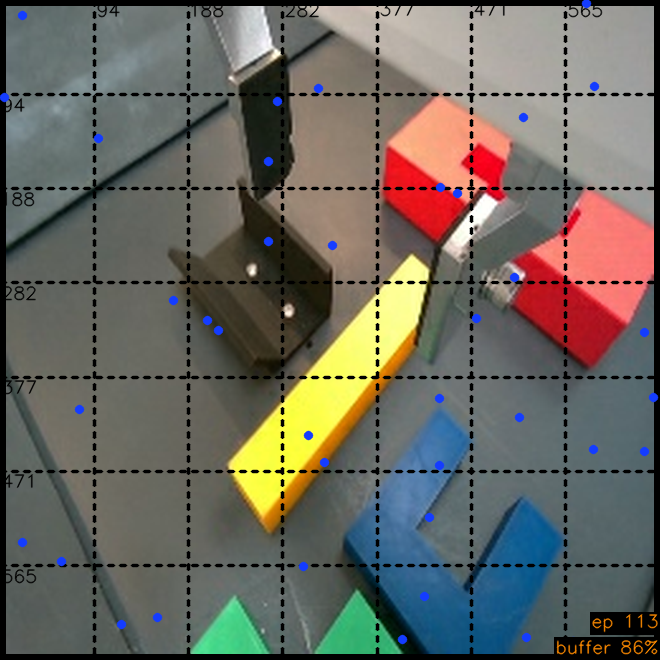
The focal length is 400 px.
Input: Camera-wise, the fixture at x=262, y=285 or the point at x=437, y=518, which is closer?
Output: the point at x=437, y=518
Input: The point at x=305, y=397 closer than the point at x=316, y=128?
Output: yes
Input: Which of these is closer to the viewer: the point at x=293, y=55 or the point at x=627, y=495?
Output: the point at x=627, y=495
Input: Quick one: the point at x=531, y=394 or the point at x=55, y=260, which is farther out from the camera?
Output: the point at x=55, y=260
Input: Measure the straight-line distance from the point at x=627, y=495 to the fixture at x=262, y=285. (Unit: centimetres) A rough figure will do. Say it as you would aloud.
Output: thirty-two centimetres
